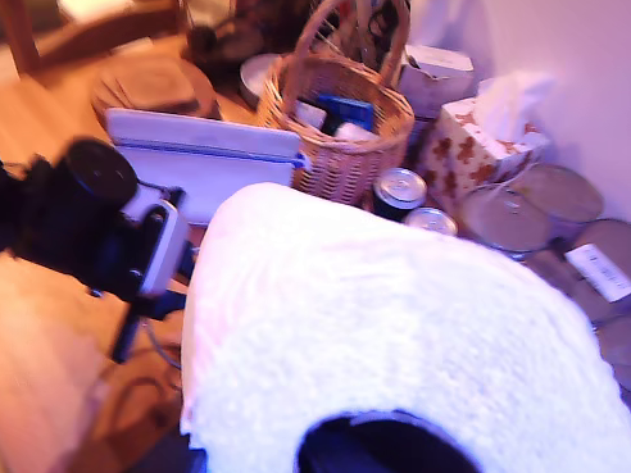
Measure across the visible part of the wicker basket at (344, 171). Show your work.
Real size ~ 18.8 cm
Edge pixels: (272, 66), (408, 104)
Size in the image = sqrt((408 - 272)**2 + (104 - 66)**2) = 141 px
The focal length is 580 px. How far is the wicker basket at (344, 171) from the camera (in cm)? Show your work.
Depth = focal length * real size / size in the image = 580 * 18.8 / 141 = 77.3 cm
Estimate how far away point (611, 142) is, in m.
0.71
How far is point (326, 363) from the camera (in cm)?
9.0
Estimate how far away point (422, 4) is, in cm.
78.3
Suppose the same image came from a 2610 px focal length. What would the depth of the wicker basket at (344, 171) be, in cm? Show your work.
Depth = focal length * real size / size in the image = 2610 * 18.8 / 141 = 348.0 cm
